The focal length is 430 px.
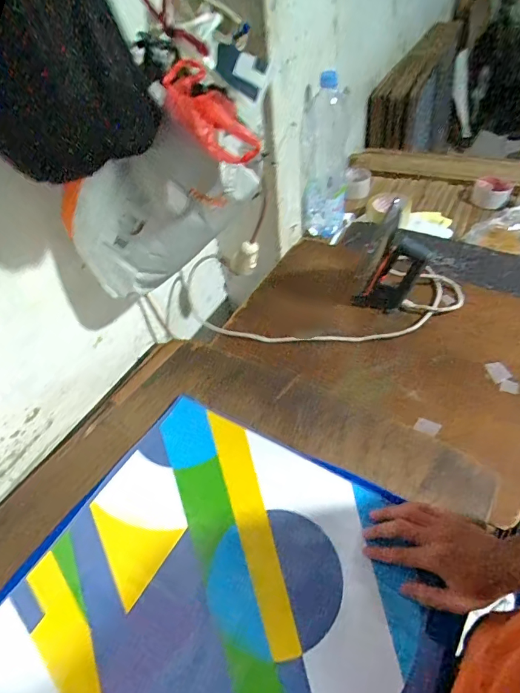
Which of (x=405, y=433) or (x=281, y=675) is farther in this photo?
(x=405, y=433)

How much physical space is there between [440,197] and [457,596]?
1012mm

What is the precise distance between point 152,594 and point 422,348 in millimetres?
579

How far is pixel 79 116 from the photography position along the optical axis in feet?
1.577

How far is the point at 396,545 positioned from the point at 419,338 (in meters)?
0.380

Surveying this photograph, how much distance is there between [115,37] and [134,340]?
1.803ft

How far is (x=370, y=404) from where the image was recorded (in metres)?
0.717

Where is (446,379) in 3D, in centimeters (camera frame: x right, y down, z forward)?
(31.7, 5.6, 73.0)

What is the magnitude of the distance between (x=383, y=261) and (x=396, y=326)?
12.8 cm

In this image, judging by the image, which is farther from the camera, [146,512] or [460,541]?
[146,512]

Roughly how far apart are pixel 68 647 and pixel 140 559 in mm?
121

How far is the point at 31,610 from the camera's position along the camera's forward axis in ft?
1.800

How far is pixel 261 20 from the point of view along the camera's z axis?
656 millimetres

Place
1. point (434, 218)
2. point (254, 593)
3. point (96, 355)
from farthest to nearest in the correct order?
1. point (434, 218)
2. point (96, 355)
3. point (254, 593)

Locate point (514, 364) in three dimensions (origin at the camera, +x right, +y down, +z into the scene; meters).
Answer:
(0.439, 0.032, 0.742)

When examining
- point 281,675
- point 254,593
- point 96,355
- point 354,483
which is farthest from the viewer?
point 96,355

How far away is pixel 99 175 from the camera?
523mm

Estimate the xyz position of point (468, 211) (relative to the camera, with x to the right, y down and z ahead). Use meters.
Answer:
(0.480, -0.312, 0.989)

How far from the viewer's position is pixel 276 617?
514 mm

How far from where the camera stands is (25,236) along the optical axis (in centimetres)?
58.6

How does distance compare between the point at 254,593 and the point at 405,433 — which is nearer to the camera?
the point at 254,593

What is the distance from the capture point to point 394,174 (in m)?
1.230

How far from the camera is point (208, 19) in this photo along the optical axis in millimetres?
520
